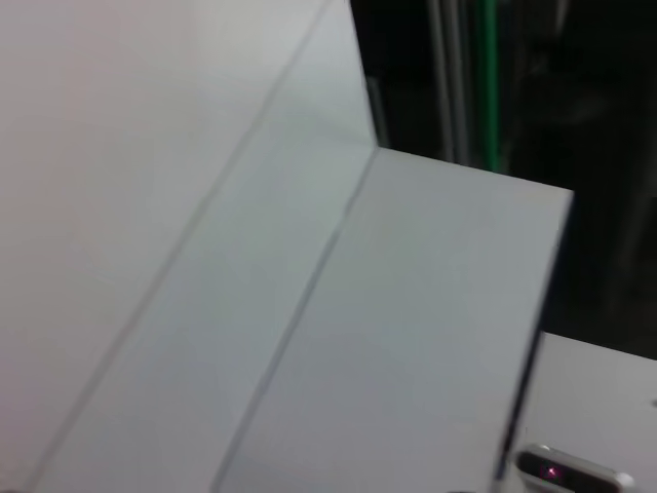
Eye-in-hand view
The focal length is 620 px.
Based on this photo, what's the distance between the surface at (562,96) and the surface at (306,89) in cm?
260.4
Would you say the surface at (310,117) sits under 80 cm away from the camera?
no
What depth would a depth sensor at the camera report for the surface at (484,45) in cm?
274.1
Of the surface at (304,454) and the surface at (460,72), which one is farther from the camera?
surface at (460,72)
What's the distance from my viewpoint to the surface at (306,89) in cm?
94.3
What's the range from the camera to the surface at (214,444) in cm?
86.2
